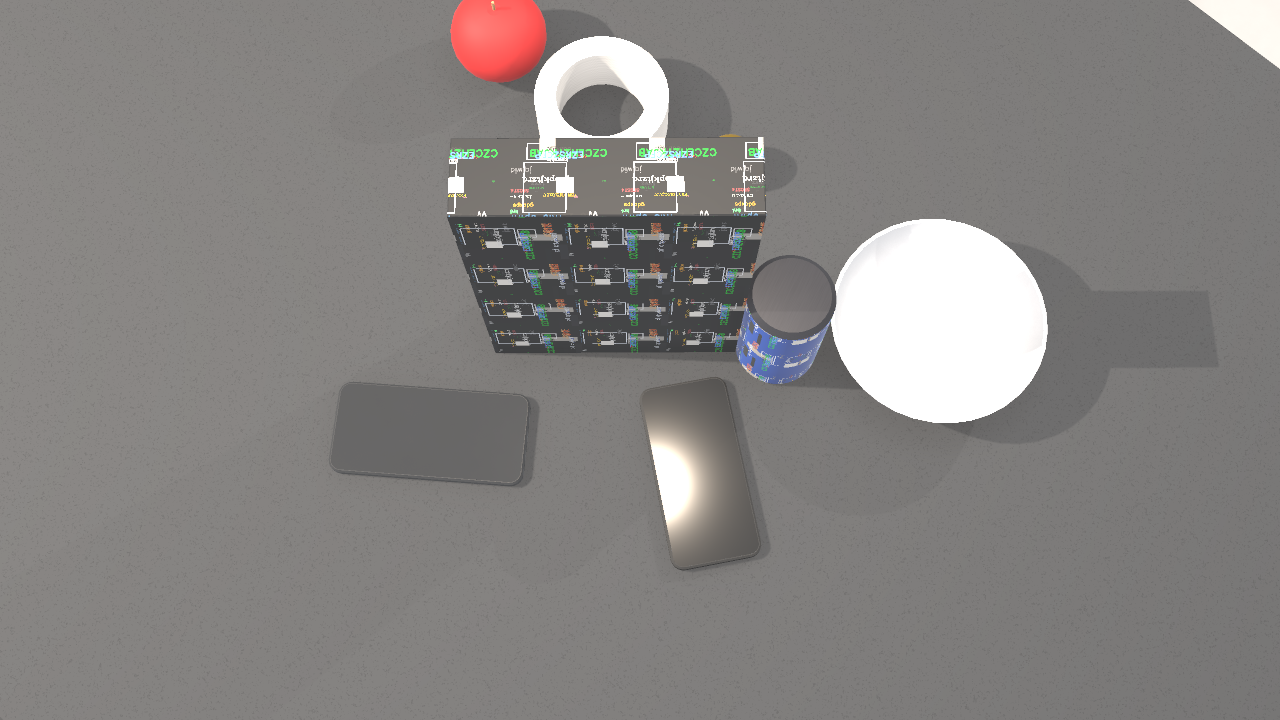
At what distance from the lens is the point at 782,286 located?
36.54 inches

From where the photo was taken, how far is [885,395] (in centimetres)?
100.5

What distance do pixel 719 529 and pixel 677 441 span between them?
7.7 centimetres

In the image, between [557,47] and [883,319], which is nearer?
[883,319]

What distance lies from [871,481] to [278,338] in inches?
19.49

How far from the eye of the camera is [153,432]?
1.021m

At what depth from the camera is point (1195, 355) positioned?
104.0cm

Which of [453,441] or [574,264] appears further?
[453,441]

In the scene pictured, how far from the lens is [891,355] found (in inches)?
40.79

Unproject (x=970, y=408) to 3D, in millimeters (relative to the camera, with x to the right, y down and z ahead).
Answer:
(259, 38, 998)

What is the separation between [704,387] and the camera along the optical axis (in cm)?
102.4

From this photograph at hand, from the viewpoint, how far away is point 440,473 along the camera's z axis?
3.290ft

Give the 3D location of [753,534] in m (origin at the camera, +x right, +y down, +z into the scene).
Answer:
(0.088, 0.135, 0.988)

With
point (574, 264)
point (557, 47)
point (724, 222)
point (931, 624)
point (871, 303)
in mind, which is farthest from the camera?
point (557, 47)

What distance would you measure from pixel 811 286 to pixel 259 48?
1.803ft

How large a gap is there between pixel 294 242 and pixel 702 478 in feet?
1.301

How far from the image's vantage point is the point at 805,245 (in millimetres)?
1069
